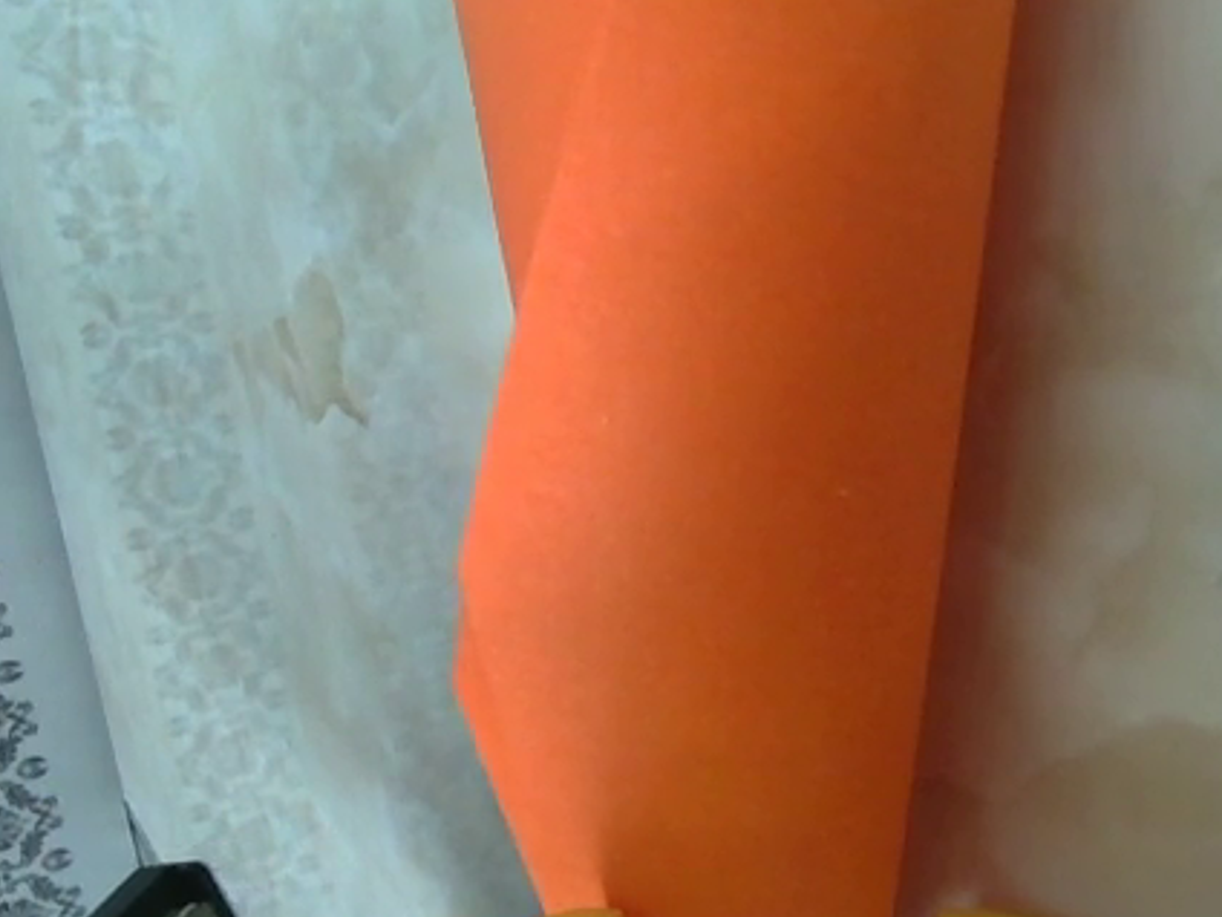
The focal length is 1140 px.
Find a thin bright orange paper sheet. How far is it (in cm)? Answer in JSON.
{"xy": [739, 33], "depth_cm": 6.9}
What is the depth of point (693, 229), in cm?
7.3
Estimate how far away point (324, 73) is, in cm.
17.1
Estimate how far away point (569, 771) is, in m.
0.092
